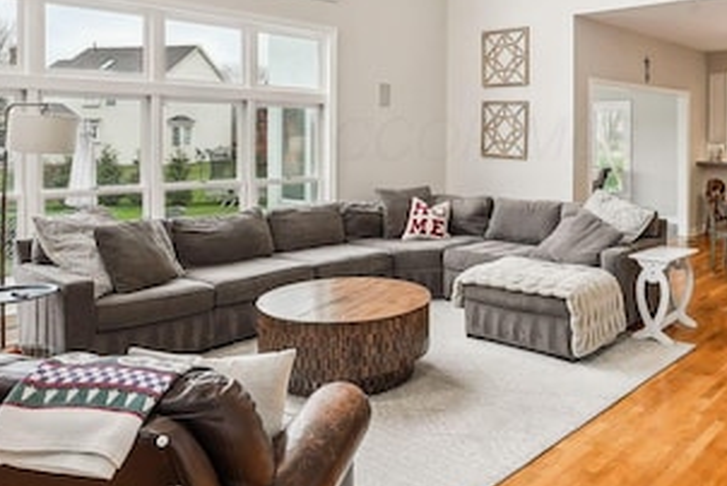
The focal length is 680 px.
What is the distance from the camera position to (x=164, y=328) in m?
4.59

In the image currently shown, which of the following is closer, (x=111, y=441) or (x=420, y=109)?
(x=111, y=441)

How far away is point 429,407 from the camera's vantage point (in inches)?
145

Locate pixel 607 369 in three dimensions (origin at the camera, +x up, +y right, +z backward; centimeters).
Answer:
(-76, 149, -407)

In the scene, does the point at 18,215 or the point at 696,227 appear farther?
the point at 696,227

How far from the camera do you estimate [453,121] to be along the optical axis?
771 cm

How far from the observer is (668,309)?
189 inches

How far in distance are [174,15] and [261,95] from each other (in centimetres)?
101

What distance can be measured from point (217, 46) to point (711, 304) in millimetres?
4754

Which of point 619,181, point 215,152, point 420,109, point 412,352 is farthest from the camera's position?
point 619,181

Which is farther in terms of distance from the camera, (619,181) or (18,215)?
(619,181)

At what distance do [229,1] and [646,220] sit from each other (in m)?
3.97

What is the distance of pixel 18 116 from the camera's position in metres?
4.13

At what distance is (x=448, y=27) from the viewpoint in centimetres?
758

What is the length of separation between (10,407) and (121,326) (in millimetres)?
2918

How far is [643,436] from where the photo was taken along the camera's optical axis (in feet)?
10.6

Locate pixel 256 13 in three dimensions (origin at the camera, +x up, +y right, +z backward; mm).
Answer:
(2081, -938, -6134)

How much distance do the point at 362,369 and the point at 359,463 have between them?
28.9 inches

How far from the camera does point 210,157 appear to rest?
619 centimetres

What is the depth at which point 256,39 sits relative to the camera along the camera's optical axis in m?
6.29

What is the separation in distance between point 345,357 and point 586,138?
4040 mm

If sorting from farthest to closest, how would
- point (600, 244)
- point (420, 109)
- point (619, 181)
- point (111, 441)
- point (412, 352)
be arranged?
point (619, 181)
point (420, 109)
point (600, 244)
point (412, 352)
point (111, 441)

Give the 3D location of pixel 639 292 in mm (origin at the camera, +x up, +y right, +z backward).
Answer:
(-347, 1931, -4602)
